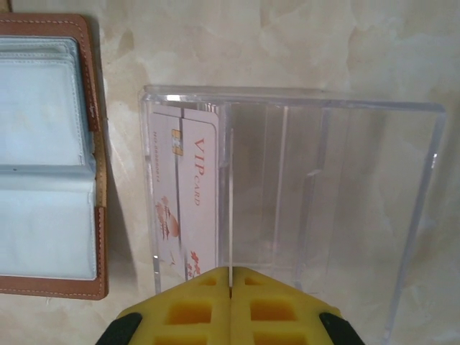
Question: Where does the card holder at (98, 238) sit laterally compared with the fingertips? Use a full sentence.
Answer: Lining my fingers up with the card holder at (98, 238) takes a sideways move of 7.7 centimeters to the left.

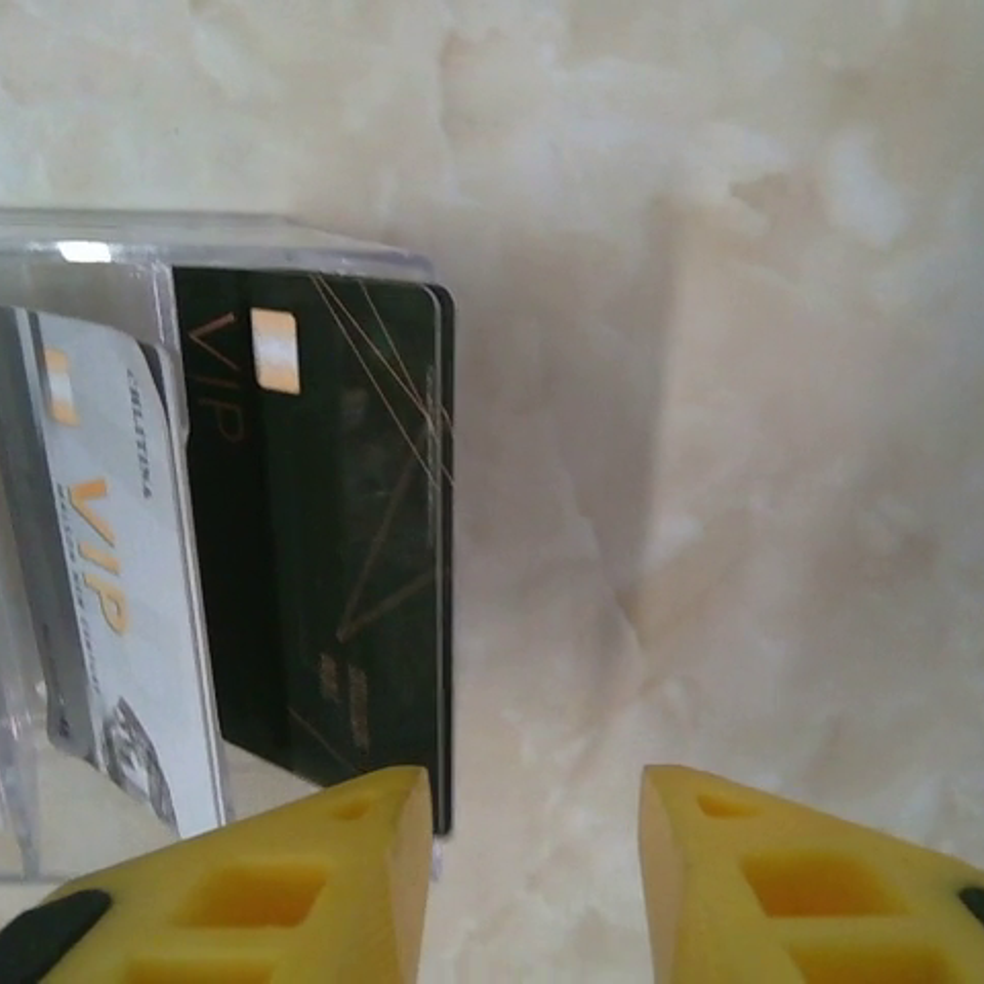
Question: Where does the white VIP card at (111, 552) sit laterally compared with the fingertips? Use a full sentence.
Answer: Lining my fingers up with the white VIP card at (111, 552) takes a sideways move of 6.5 centimeters to the left.

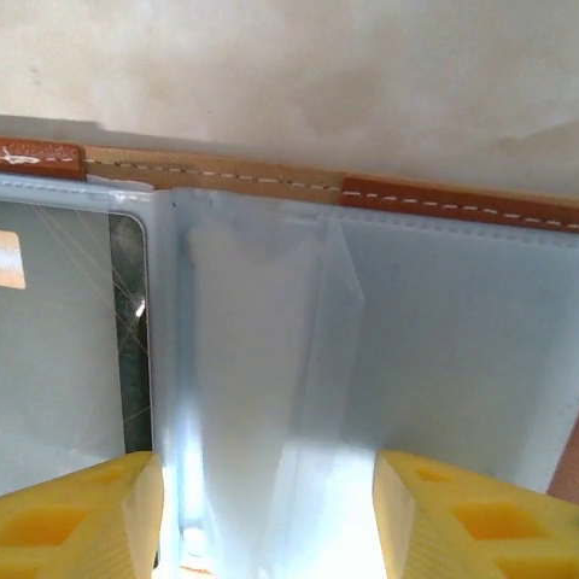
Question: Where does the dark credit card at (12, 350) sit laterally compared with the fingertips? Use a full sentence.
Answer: Lining my fingers up with the dark credit card at (12, 350) takes a sideways move of 5.3 centimeters to the left.

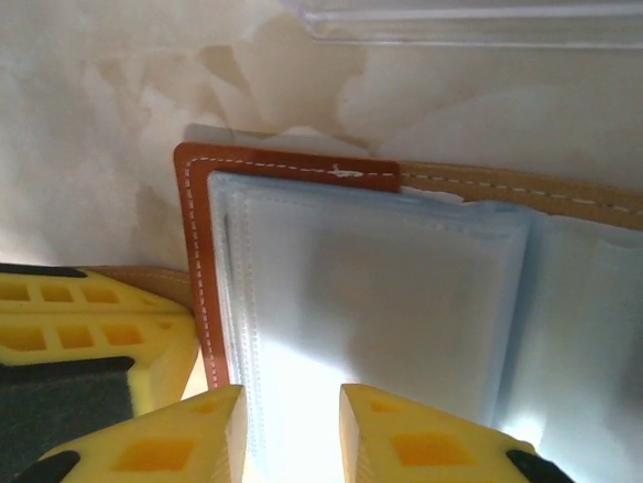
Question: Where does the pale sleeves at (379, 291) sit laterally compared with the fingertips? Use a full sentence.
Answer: Lining my fingers up with the pale sleeves at (379, 291) takes a sideways move of 1.7 centimeters to the right.

